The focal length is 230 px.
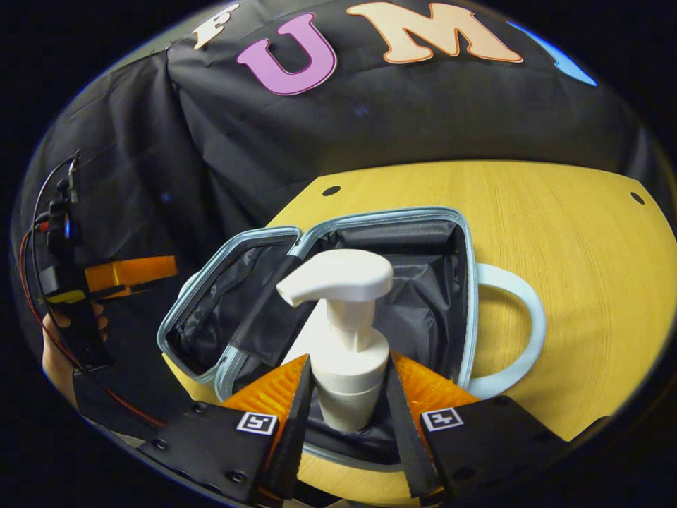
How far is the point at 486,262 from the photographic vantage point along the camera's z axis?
11.19 inches

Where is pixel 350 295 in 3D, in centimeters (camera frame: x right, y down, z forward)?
(0.5, 1.9, 8.7)

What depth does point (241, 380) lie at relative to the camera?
0.729 ft

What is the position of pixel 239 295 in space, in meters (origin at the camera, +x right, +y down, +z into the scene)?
(-0.182, 0.084, 0.379)

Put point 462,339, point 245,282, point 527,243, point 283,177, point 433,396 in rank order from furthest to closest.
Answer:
point 283,177, point 245,282, point 527,243, point 462,339, point 433,396

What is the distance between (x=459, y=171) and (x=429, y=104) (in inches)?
8.83

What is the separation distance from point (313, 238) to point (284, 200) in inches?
23.72

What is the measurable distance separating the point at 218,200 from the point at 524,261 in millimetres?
996

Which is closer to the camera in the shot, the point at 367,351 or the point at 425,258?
the point at 367,351

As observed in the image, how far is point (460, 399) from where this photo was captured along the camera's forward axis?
0.074m

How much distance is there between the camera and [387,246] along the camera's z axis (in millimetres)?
317

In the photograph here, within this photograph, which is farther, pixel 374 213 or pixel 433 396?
pixel 374 213

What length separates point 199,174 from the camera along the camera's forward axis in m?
0.723

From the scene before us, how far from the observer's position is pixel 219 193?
2.664 ft

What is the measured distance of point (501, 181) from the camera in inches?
16.10

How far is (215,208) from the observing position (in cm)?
82.2

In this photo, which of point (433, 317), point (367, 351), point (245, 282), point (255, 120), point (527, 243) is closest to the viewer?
point (367, 351)

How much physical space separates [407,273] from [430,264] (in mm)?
35

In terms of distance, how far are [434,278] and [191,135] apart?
3.386ft

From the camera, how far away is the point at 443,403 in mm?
73

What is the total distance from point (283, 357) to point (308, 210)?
444 mm

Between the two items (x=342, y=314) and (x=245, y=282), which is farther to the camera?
(x=245, y=282)

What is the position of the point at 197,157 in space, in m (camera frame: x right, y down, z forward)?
(-0.573, -0.443, 0.701)
